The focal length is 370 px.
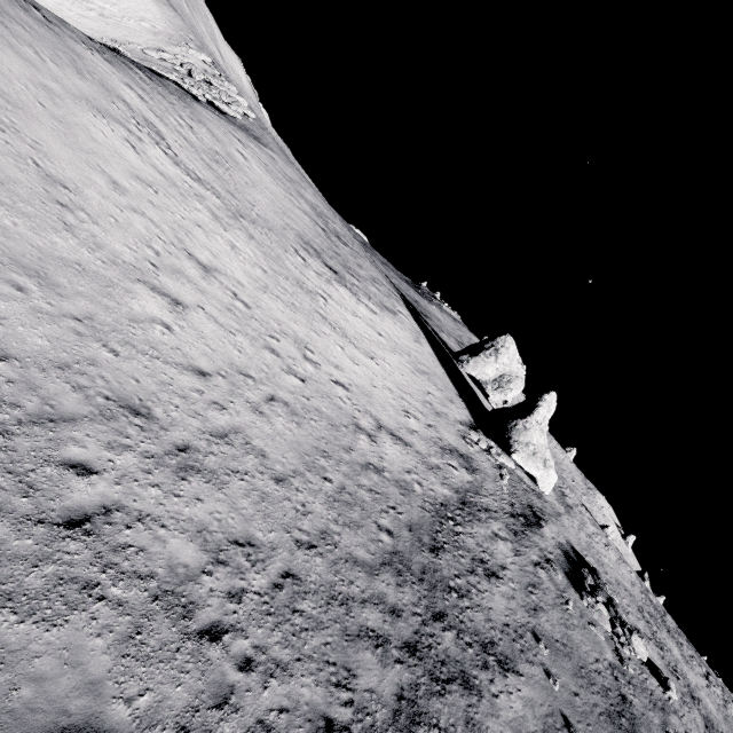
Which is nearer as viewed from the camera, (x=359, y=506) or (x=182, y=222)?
(x=359, y=506)

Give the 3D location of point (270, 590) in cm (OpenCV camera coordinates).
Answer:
(-226, 529, 866)

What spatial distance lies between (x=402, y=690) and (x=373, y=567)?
3025 millimetres

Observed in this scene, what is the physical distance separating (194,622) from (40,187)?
39.7 feet

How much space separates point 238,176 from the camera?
2258 centimetres

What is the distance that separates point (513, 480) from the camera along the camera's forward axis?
25.9 metres

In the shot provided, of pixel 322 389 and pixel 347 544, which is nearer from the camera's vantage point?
pixel 347 544

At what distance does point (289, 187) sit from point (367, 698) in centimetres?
3241

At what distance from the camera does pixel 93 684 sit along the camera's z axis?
5418 mm

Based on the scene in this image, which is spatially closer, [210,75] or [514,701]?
[514,701]

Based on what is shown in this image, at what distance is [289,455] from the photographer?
12172 millimetres

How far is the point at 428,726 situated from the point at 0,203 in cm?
1686

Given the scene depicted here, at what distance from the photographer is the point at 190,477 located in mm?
8961

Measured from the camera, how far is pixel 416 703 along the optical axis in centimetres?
937

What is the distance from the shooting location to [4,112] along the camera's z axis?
35.0ft

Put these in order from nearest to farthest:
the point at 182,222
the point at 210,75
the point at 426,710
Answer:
the point at 426,710 < the point at 182,222 < the point at 210,75

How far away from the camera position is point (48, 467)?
267 inches

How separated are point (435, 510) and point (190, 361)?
12.0 metres

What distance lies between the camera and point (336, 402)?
16500mm

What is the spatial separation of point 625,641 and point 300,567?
2024 cm

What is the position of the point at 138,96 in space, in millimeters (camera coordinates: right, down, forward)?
(-11095, -13097, 17797)

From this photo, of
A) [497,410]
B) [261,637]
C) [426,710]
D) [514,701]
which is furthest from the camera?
[497,410]

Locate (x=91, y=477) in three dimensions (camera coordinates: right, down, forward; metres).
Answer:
(-5.45, 2.19, 7.25)
